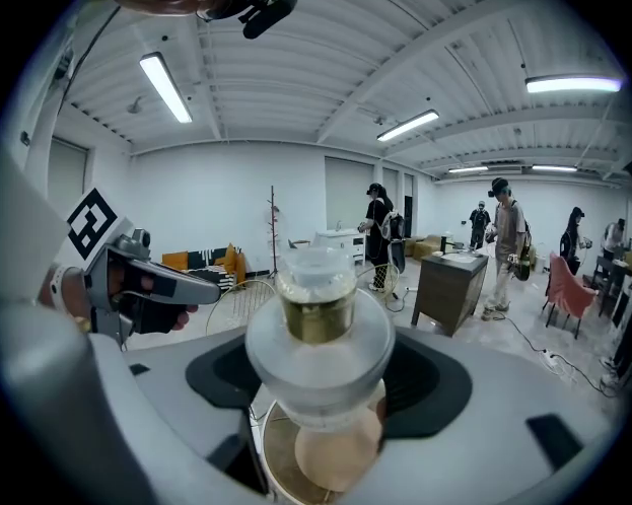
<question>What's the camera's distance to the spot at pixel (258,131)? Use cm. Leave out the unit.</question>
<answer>242</answer>
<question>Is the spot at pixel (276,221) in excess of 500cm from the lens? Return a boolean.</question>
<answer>False</answer>
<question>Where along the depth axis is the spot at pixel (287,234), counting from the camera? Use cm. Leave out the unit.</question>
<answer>316</answer>
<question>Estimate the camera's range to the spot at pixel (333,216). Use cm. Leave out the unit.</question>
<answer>358</answer>
